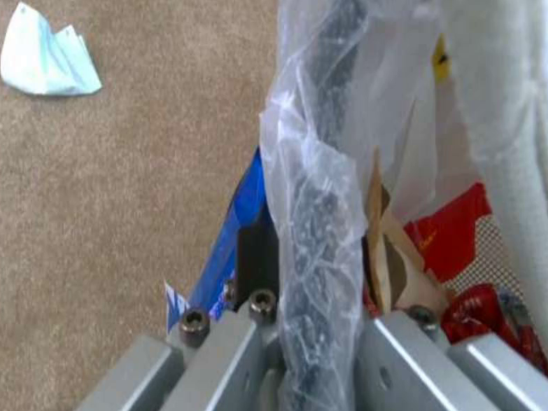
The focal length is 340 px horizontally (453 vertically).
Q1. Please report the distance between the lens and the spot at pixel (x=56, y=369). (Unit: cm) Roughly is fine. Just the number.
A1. 36

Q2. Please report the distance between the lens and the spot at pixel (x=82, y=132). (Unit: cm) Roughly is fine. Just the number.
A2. 46

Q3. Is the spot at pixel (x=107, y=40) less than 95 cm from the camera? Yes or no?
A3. Yes.

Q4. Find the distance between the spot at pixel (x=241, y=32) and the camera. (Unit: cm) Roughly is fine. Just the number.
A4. 59

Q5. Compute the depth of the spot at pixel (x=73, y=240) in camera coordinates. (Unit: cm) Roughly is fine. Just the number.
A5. 41

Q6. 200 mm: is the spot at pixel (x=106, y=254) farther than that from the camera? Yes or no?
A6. Yes.

